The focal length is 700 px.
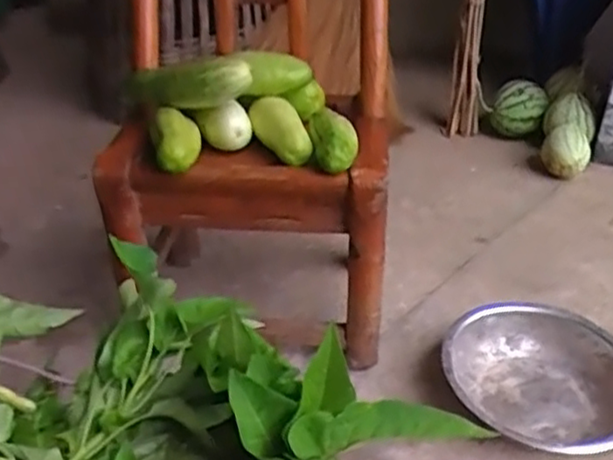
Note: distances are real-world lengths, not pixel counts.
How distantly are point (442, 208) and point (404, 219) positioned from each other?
0.291 ft

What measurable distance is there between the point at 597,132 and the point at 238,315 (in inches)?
50.72

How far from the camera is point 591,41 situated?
1932 millimetres

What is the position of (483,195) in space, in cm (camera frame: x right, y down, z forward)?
(39.3, -7.7, 157.0)

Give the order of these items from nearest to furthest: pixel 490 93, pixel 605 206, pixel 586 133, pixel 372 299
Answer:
pixel 372 299 < pixel 605 206 < pixel 586 133 < pixel 490 93

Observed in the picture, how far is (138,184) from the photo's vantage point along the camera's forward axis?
3.067 feet

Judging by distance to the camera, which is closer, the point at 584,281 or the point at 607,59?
the point at 584,281

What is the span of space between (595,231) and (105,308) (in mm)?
966

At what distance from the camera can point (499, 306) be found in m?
1.074

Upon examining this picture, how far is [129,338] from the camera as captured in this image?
70.2 centimetres

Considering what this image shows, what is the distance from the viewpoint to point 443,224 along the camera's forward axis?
1418 mm

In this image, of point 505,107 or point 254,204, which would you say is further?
point 505,107

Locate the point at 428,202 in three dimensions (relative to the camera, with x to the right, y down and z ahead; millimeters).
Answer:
(264, -60, 1530)

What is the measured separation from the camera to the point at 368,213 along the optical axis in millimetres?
898

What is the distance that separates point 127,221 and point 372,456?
463 millimetres

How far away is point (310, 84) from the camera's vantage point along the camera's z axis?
3.525ft

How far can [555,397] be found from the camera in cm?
100.6

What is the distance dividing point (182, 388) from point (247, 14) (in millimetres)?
1905

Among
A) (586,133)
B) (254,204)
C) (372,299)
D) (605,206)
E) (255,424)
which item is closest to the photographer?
(255,424)

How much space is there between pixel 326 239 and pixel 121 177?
1.542 feet

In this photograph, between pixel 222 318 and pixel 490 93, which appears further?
pixel 490 93

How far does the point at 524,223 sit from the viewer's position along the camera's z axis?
146.3cm

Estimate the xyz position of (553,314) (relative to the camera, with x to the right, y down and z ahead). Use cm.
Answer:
(37.0, 12.7, 106.3)
